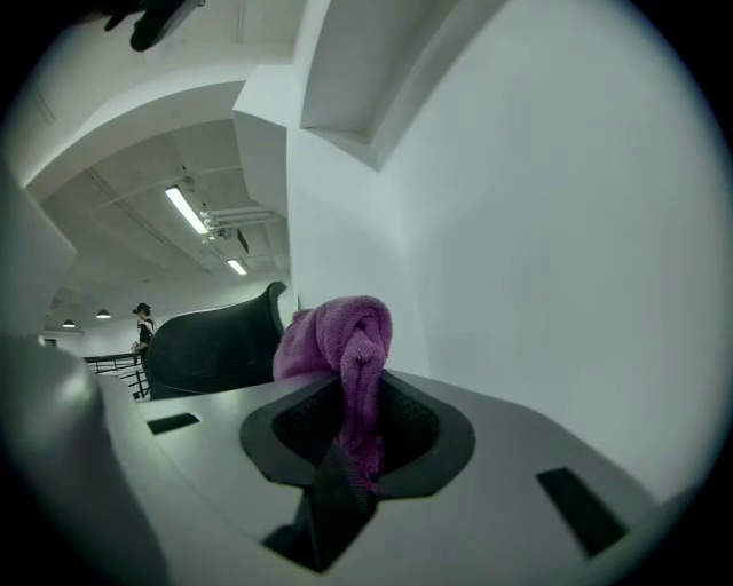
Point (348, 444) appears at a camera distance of 3.5 inches.
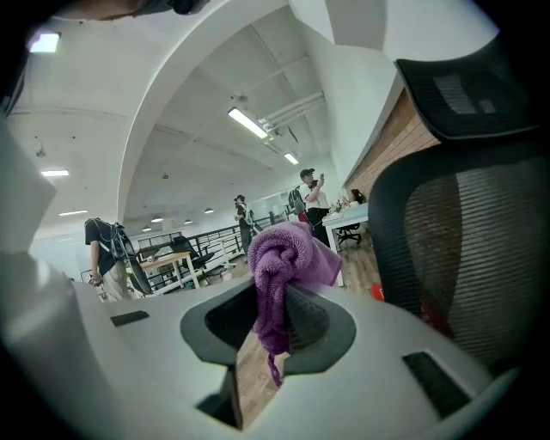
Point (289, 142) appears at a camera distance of 131.2 inches.
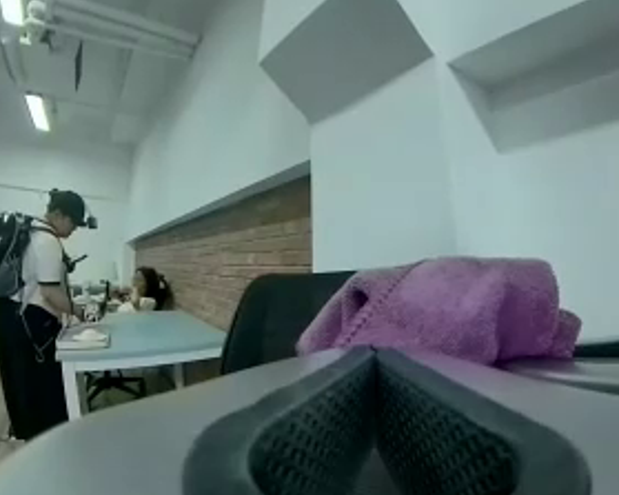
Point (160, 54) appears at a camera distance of 95.2 inches.
